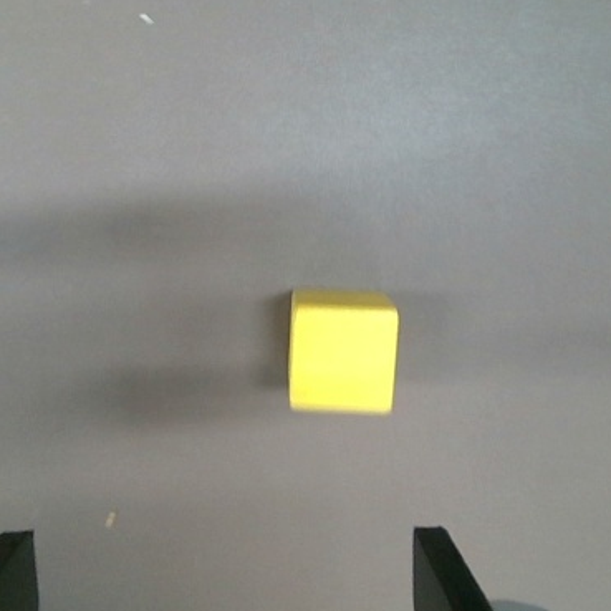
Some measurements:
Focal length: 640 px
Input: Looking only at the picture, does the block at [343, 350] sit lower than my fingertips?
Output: No
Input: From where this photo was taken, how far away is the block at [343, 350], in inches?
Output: 11.7 inches
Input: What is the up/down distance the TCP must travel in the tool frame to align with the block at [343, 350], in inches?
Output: Up: 1.0 inches
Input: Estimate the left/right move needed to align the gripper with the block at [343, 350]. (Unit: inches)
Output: Right: 1.9 inches
